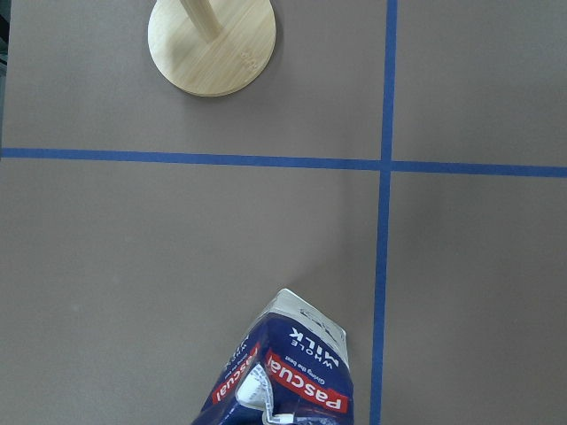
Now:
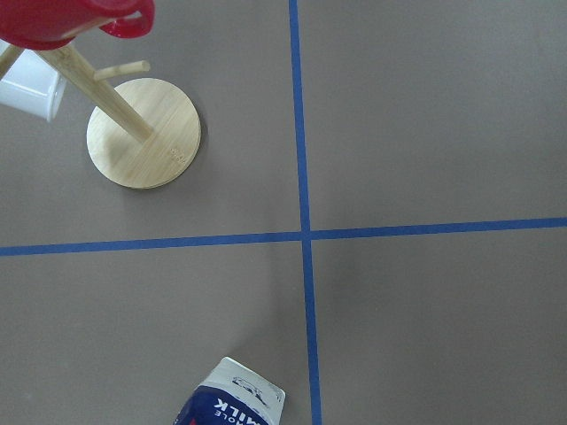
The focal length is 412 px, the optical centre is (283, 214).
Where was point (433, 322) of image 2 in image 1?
[520, 275]
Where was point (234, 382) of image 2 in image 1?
[302, 313]
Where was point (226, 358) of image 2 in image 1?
[285, 289]
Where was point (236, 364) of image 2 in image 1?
[295, 296]
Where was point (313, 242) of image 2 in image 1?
[393, 173]
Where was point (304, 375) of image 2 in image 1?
[368, 316]
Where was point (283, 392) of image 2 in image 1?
[344, 331]
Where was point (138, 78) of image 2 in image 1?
out of view
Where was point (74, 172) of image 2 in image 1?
[132, 72]
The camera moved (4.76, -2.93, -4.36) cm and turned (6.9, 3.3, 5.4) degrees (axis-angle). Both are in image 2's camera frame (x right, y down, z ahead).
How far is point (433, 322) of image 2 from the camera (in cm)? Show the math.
In image 1: (520, 275)
Lens distortion: small
Corrected for the turn = (520, 275) rotated by (-6.9, -3.3, -5.4) degrees = (501, 302)
Shift in x = 501 − 433 = 68 px
Pixels from centre = 501 − 283 = 218 px
Depth = (focal length × move right − pixels from centre × move ahead) / shift = (412 × 4.76 − 218 × (-4.36)) / 68 = (1961.12 − (-950.48)) / 68 = 2911.6 / 68 = 42.8 cm
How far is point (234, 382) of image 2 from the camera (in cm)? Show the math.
In image 1: (302, 313)
Lens distortion: small
Corrected for the turn = (302, 313) rotated by (-6.9, -3.3, -5.4) degrees = (290, 366)
Shift in x = 290 − 234 = 56 px
Pixels from centre = 290 − 283 = 7 px
Depth = (focal length × move right − pixels from centre × move ahead) / shift = (412 × 4.76 − 7 × (-4.36)) / 56 = (1961.12 − (-30.52)) / 56 = 1991.64 / 56 = 35.6 cm
